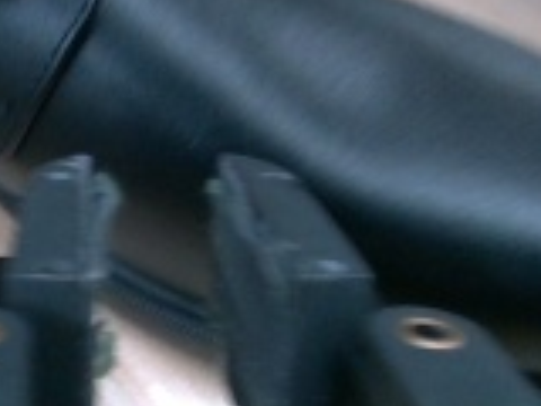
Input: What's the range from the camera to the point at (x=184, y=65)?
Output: 5.0 inches
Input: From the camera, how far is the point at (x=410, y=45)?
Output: 5.5 inches
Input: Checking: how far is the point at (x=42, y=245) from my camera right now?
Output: 3.1 inches
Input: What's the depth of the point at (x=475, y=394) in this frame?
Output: 2.7 inches
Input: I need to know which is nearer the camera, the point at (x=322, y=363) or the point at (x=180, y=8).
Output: The point at (x=322, y=363)
